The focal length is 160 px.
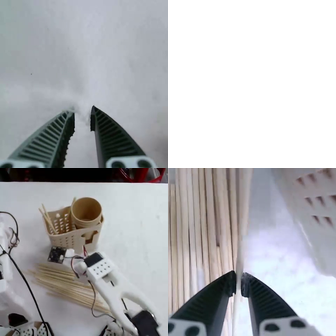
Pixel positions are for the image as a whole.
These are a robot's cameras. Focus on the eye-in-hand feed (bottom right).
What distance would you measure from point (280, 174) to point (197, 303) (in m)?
0.14

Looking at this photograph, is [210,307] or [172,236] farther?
[172,236]

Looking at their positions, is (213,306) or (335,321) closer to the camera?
(213,306)

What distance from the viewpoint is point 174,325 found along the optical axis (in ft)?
0.24

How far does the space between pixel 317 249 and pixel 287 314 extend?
120 millimetres

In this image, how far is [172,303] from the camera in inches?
6.95

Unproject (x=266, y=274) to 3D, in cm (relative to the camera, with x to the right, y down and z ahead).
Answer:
(1.6, 2.6, 18.6)

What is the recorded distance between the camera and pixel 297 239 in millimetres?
181

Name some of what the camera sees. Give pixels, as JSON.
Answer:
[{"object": "single chopstick", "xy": [240, 252]}, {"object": "basket wall", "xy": [326, 213]}]

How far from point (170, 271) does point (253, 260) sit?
90 mm

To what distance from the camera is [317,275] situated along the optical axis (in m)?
0.20

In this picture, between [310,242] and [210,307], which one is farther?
[310,242]

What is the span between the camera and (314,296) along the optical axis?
0.686ft

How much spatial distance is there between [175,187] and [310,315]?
0.716 feet

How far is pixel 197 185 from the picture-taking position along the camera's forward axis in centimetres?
14.7

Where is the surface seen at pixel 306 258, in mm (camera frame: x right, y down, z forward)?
(63, 7, 190)

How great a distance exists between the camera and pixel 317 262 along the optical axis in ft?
0.64

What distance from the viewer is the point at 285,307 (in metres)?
0.09
